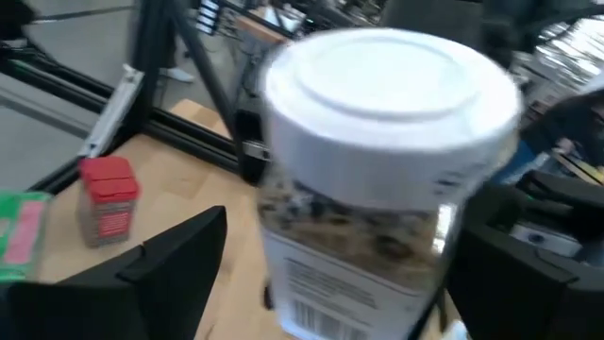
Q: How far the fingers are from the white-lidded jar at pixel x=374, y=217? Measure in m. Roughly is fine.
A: 0.05
